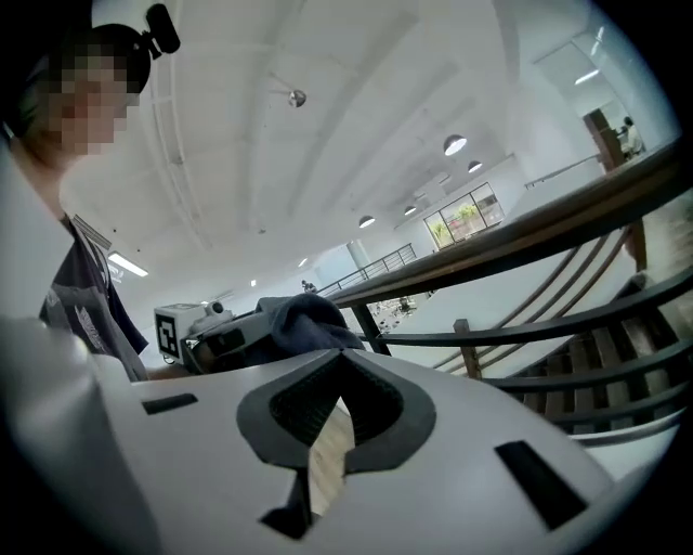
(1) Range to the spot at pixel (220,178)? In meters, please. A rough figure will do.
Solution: Depth: 2.21 meters.
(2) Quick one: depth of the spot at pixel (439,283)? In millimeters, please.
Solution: About 347 millimeters.
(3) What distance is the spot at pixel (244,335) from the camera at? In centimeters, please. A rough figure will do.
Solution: Maybe 16 centimeters.
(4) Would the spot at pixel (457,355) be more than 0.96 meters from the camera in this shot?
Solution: Yes.
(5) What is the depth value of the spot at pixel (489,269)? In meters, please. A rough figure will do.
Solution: 0.25 meters from the camera.
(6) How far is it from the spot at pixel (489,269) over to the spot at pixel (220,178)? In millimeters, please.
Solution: 3526 millimeters or so.
